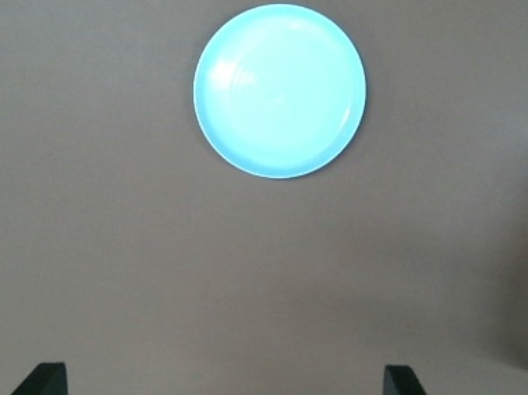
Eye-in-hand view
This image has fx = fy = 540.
How wide is the light blue plate, so I know how far to open the claw?
18.6 centimeters
The light blue plate — depth?
58.7 centimeters
